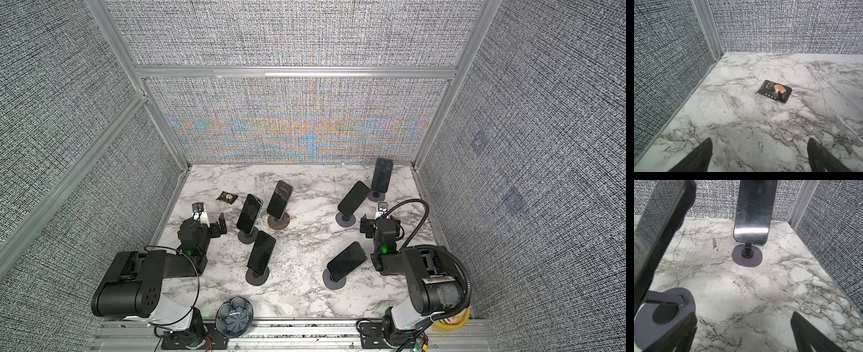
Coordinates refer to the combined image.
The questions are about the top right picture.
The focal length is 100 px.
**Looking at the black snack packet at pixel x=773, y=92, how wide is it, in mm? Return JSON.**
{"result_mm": 38}

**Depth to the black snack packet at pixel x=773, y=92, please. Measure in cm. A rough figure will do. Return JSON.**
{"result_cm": 23}

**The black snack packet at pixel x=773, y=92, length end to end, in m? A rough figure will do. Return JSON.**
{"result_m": 0.07}

